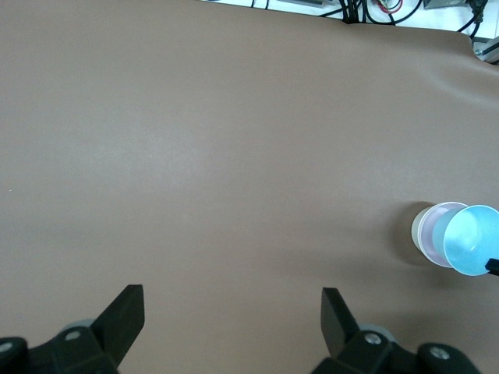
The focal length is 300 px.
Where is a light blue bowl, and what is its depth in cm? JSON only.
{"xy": [465, 237], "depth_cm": 53.7}
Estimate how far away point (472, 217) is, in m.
0.527
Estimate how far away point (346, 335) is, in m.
0.113
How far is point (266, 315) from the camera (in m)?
0.587
